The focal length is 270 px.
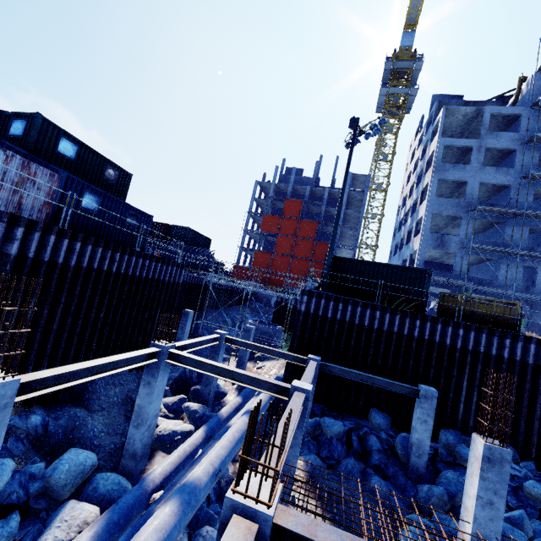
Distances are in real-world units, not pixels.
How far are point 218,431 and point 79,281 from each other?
8.50 metres

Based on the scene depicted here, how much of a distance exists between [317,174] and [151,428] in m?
66.1

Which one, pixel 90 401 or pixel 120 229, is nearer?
pixel 90 401

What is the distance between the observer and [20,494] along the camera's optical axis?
6527 mm

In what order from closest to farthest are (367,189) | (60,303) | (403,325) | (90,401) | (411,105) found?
(60,303) < (90,401) < (403,325) < (411,105) < (367,189)

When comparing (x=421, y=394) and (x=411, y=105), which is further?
(x=411, y=105)

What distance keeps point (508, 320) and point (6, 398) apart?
19.5 meters

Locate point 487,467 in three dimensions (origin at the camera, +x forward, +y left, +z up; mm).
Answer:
(6719, -5385, -4882)

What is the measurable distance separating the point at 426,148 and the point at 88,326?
4464 centimetres

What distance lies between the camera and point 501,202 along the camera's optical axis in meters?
30.2

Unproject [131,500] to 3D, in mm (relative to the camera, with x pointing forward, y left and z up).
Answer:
(6965, 3580, -5931)

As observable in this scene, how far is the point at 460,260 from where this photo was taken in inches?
1112

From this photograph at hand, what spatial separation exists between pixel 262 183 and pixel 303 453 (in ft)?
187

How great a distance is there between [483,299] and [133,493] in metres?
17.9

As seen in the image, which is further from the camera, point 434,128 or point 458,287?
point 434,128

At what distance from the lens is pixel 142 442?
895 cm

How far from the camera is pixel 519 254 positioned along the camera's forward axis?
26594 millimetres

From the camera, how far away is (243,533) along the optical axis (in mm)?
2980

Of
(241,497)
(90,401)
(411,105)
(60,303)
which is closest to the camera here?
(241,497)

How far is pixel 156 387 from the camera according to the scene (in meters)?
9.14

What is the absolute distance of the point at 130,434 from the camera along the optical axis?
9.06 meters

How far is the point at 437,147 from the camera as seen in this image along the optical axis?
3045 cm

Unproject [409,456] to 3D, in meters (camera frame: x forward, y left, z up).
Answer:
(11.57, -5.95, -7.94)
